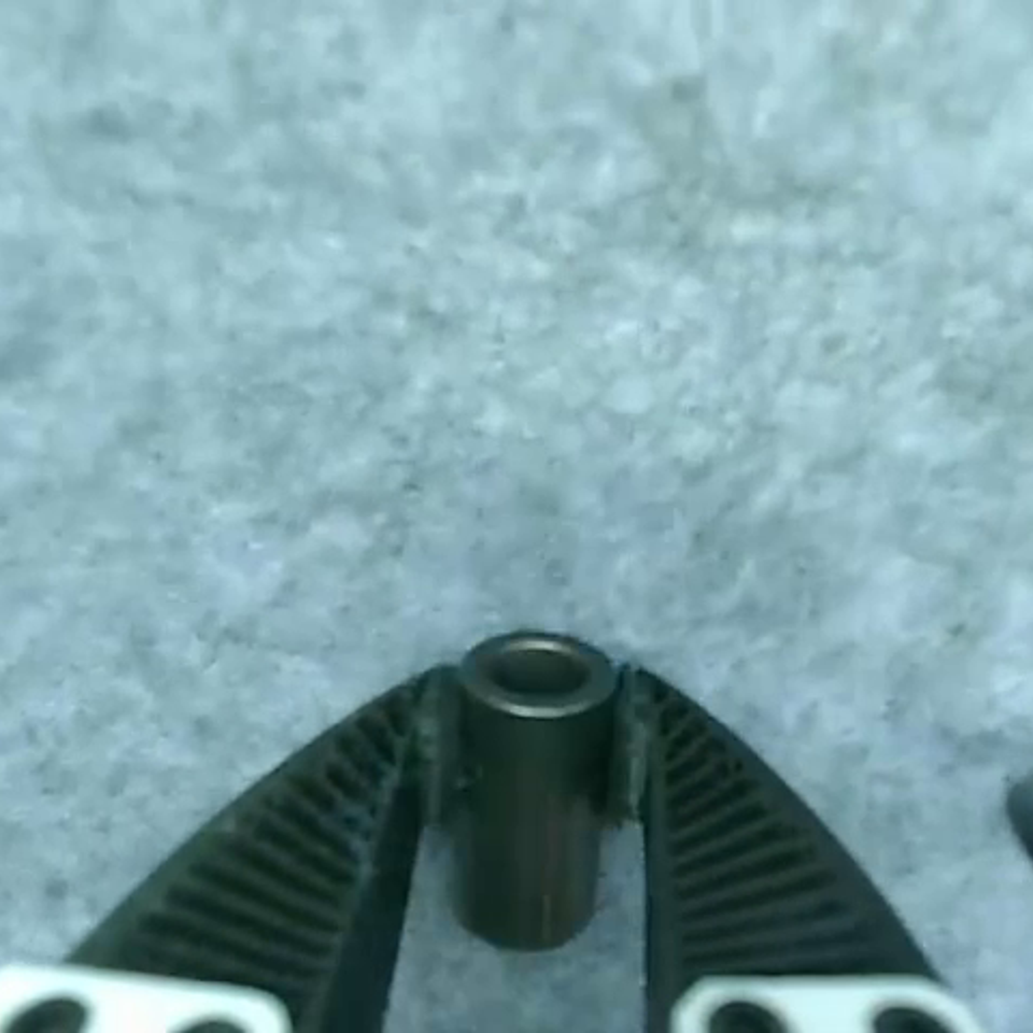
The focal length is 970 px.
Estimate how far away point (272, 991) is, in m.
0.077
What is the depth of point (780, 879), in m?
0.091
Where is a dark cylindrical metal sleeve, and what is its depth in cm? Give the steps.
Position in the image: (536, 694)
Edge pixels: (524, 948), (540, 634)
Span in pixels = √((540 − 524)² + (948 − 634)²) = 314 px
Actual span ≈ 4.0 cm
Distance = focal length × actual span / span in pixels = 970 × 4.0 / 314 = 12.4 cm
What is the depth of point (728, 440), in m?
0.106
